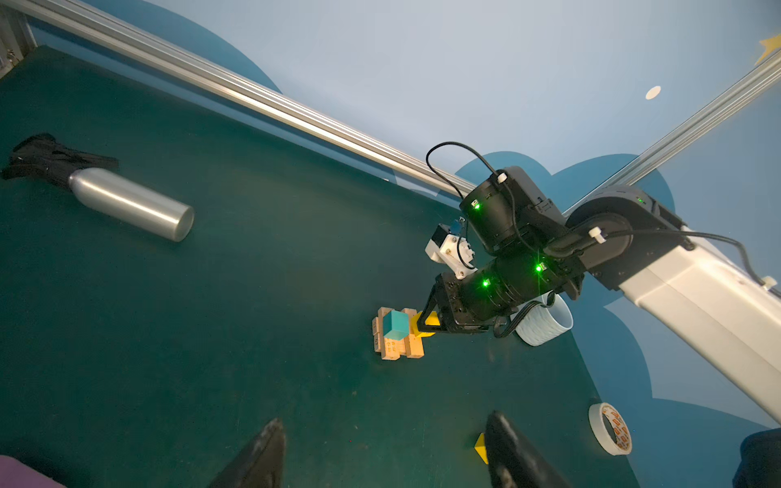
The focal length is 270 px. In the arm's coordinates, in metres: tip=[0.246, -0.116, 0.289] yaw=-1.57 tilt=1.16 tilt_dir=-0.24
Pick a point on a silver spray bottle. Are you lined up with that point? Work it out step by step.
Silver spray bottle: pixel (131, 202)
Going straight down, the gripper lands at: (256, 467)
Gap right in the picture ≈ -0.200 m
Gap up in the picture ≈ 0.232 m
Picture right, in the arm's axes = (cos(yaw), sin(yaw)) = (cos(-1.57), sin(-1.57)) = (0.001, -1.000)
Picture up, in the arm's axes = (-sin(yaw), cos(yaw)) = (1.000, 0.001)
Move = gap right · picture right + gap up · picture up = -0.200 · (0.001, -1.000) + 0.232 · (1.000, 0.001) = (0.232, 0.200) m
Goal = tip + move = (0.246, -0.116) + (0.232, 0.200) = (0.478, 0.084) m
Length of the move = √(0.232² + 0.200²) = 0.306 m
Lined up (within 0.02 m)? 0.306 ≥ 0.02, so no
